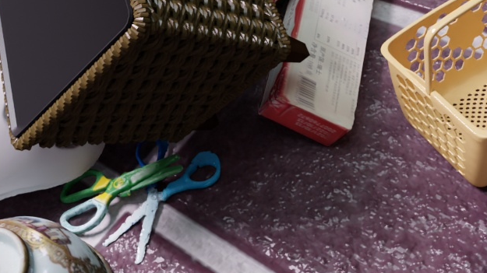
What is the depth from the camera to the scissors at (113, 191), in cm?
64.3
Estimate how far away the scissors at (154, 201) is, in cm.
65.0
